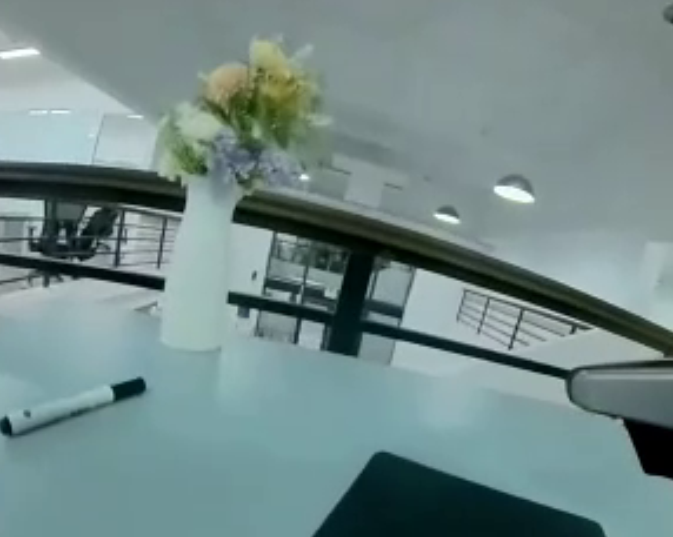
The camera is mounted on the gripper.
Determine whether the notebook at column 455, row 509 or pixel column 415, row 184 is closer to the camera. notebook at column 455, row 509
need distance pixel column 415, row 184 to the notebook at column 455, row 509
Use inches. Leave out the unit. 247.1
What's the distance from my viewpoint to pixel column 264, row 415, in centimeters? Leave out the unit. 35.1
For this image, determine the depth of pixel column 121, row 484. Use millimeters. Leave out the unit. 208
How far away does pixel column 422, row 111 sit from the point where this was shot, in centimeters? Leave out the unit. 473.7
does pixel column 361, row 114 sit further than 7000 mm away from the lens No.
